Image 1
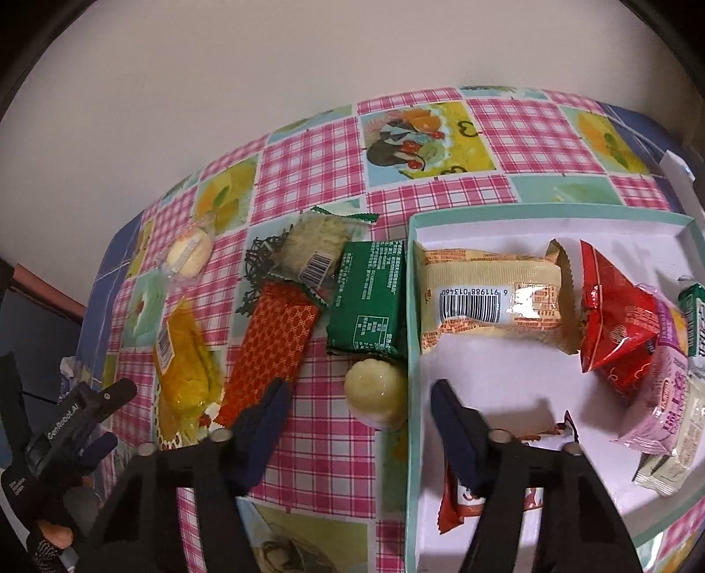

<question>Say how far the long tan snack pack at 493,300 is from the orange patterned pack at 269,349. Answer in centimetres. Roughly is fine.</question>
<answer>15 cm</answer>
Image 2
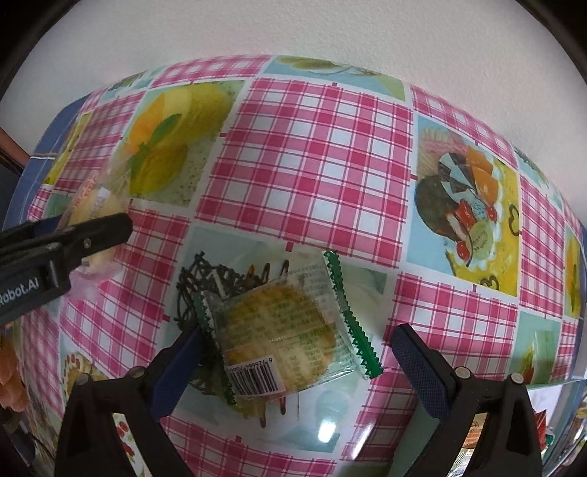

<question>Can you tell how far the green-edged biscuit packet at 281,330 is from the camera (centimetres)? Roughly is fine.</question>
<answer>9 cm</answer>
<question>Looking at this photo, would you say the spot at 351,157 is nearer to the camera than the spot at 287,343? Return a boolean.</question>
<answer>False</answer>
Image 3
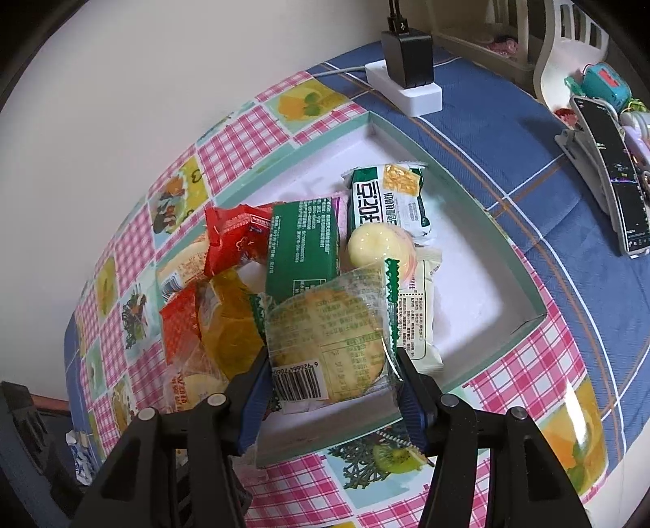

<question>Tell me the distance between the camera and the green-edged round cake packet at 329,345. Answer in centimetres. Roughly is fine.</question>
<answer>10 cm</answer>
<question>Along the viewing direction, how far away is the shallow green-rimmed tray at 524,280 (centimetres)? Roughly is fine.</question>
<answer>13 cm</answer>
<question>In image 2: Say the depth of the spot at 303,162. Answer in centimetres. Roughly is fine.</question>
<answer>13 cm</answer>
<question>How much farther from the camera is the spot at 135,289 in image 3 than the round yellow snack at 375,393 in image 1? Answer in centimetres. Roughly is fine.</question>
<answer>17 cm</answer>
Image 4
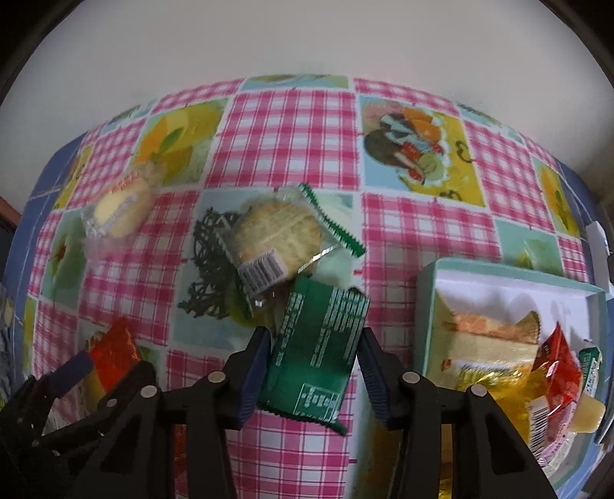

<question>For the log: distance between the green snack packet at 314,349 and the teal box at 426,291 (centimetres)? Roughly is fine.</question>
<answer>7 cm</answer>
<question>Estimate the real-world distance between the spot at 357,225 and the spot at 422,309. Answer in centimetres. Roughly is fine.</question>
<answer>7 cm</answer>
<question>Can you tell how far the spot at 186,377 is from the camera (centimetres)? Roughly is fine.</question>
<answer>13 cm</answer>
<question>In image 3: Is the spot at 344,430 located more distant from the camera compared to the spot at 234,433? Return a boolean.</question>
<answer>True</answer>
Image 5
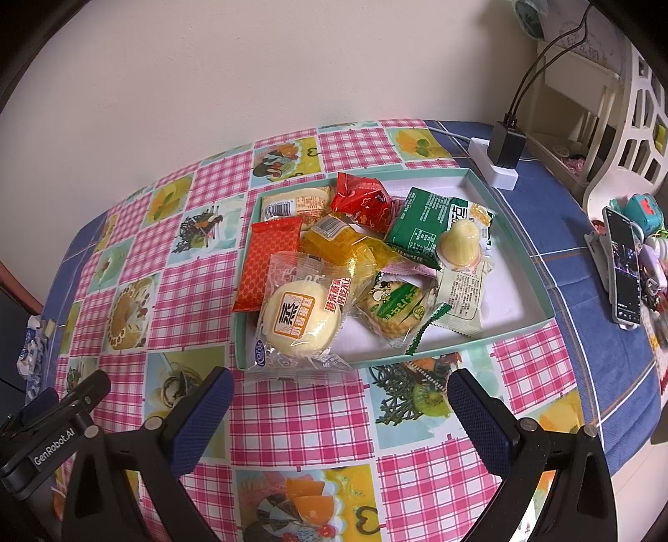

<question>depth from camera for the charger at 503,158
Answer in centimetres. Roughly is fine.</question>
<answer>30 cm</answer>
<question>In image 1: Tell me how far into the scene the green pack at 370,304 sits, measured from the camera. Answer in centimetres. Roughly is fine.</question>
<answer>16 cm</answer>
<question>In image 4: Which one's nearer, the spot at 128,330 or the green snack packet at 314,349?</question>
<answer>The green snack packet at 314,349</answer>
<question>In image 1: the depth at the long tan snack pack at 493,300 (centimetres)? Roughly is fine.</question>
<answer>12 cm</answer>
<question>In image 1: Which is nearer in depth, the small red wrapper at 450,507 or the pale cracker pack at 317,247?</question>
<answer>The small red wrapper</answer>
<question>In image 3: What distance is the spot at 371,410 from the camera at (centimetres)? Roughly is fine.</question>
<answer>16 cm</answer>
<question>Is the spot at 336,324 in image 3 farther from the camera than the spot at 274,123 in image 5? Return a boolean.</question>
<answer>False</answer>
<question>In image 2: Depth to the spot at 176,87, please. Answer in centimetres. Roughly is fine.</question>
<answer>14 cm</answer>
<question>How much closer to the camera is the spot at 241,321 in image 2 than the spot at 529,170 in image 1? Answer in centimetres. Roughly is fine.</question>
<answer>9 cm</answer>
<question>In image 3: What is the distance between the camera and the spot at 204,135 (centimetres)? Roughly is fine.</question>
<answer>33 cm</answer>
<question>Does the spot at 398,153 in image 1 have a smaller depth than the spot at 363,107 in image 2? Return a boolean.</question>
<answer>False</answer>
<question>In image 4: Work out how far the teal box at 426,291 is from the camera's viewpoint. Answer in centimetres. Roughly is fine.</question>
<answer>12 cm</answer>
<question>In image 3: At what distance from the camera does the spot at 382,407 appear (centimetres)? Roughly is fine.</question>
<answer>16 cm</answer>
